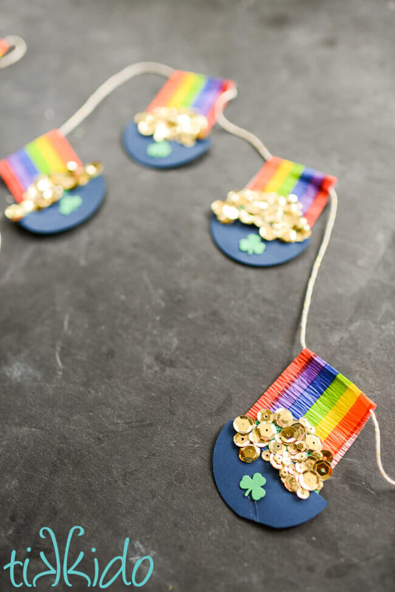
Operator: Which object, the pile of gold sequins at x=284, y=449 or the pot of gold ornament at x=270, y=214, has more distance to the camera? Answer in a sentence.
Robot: From the camera's viewpoint, the farther of the pile of gold sequins at x=284, y=449 and the pot of gold ornament at x=270, y=214 is the pot of gold ornament.
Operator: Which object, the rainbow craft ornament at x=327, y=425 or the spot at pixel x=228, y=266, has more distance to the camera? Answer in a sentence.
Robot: From the camera's viewpoint, the farther of the rainbow craft ornament at x=327, y=425 and the spot at pixel x=228, y=266 is the spot at pixel x=228, y=266.
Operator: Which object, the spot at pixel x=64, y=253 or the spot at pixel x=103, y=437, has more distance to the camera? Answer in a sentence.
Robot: From the camera's viewpoint, the farther of the spot at pixel x=64, y=253 and the spot at pixel x=103, y=437 is the spot at pixel x=64, y=253.
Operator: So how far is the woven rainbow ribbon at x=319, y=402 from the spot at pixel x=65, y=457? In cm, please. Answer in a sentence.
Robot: distance from the woven rainbow ribbon at x=319, y=402 to the spot at pixel x=65, y=457 is roughly 10.9 centimeters
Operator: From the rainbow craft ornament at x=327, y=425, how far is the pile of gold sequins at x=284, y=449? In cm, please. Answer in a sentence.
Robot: Going straight from the rainbow craft ornament at x=327, y=425 to the pile of gold sequins at x=284, y=449 covers 2.0 centimeters.
